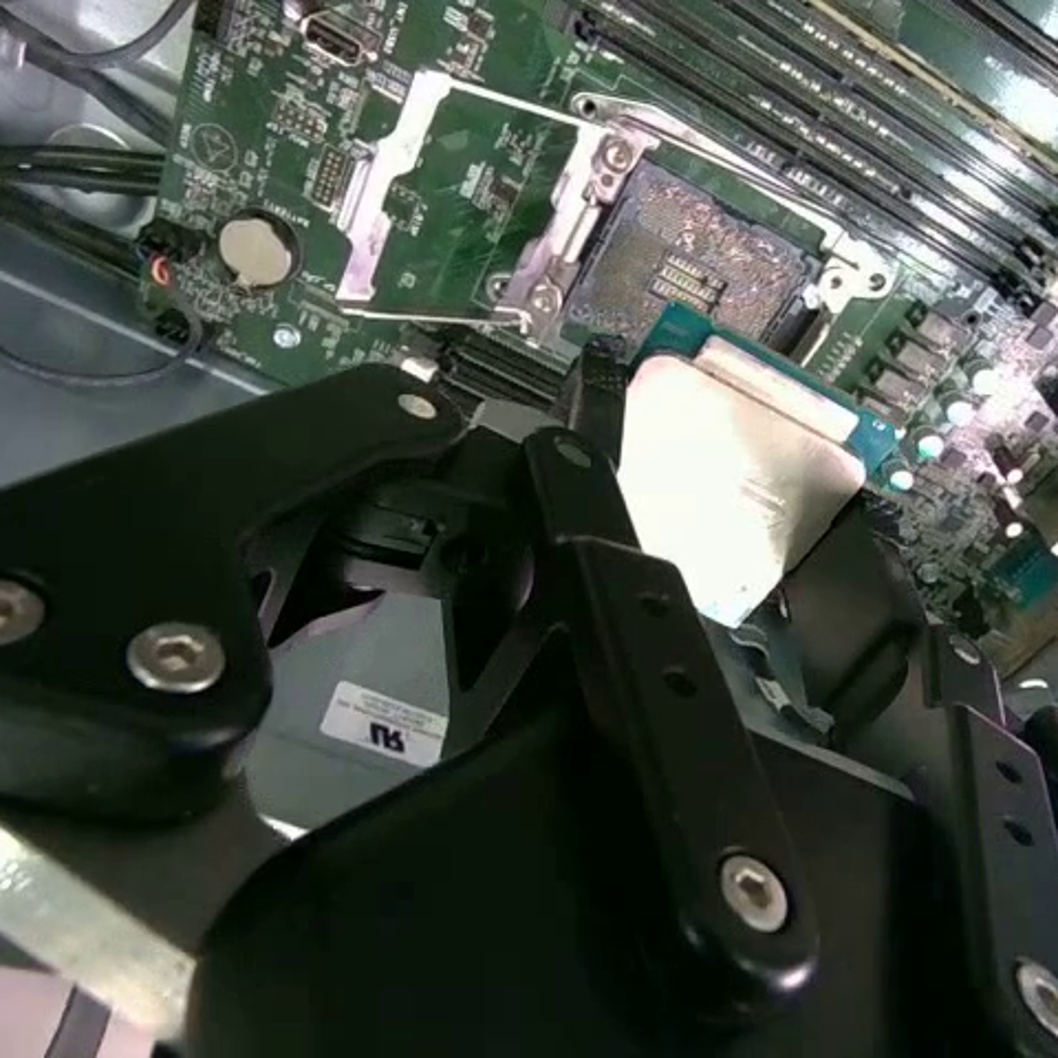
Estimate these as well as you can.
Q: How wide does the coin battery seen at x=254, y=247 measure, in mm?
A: Roughly 23 millimeters.
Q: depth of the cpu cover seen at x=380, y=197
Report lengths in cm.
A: That's 19.4 centimeters.
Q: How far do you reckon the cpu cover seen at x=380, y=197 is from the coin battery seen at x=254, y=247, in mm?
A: Roughly 74 millimeters.
